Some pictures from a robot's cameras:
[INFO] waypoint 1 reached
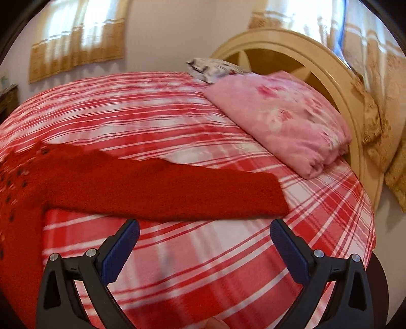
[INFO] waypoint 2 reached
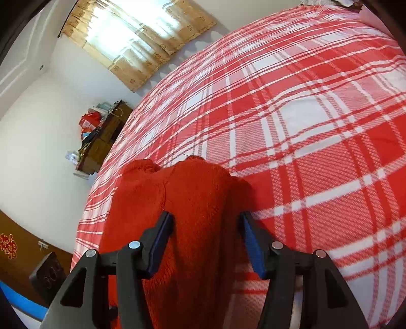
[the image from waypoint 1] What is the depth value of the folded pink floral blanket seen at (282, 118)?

35.1 cm

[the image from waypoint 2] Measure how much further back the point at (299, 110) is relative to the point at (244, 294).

4.4 cm

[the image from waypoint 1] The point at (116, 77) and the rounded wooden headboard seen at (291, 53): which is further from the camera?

the point at (116, 77)

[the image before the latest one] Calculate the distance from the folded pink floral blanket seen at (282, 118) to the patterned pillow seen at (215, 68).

63.8 cm

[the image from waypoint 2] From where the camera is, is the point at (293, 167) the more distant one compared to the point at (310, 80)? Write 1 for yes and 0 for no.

0

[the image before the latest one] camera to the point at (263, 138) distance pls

37.3 cm

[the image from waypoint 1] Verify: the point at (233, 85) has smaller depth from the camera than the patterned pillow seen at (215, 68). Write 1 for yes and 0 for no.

1

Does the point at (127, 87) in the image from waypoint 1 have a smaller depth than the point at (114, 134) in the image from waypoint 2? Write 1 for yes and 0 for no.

1

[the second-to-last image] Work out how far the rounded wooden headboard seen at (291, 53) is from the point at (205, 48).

104.5 cm

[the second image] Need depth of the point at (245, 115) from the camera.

18.6 cm

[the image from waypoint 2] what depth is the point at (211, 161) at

18.4 cm

